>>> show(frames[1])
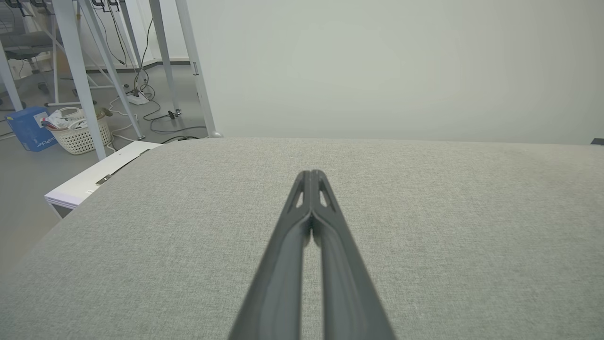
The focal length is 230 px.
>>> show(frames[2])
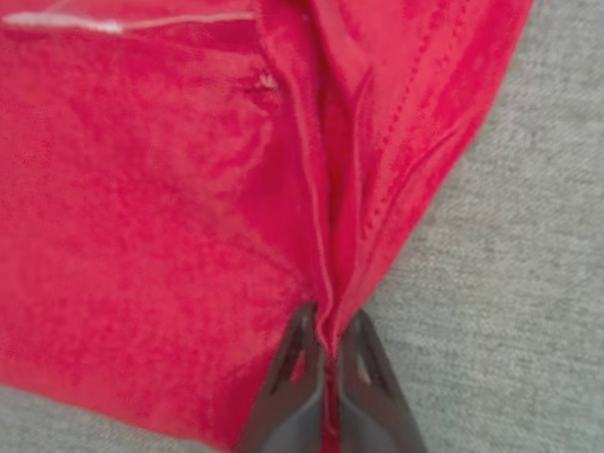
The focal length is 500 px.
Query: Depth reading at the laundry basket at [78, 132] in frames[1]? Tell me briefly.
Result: Close to 43 inches.
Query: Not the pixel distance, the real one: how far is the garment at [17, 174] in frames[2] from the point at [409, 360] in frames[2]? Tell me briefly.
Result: approx 4 inches
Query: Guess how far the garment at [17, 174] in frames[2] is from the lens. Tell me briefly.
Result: Somewhere near 4 inches.
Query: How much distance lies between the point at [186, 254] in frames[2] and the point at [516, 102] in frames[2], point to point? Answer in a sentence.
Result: I get 3 inches.
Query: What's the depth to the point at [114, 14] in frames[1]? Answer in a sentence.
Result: That's 74 inches.
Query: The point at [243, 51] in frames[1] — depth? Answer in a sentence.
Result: That's 23 inches.
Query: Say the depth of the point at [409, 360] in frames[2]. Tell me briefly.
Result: About 4 inches.
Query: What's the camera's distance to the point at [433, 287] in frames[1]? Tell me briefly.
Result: Roughly 8 inches.
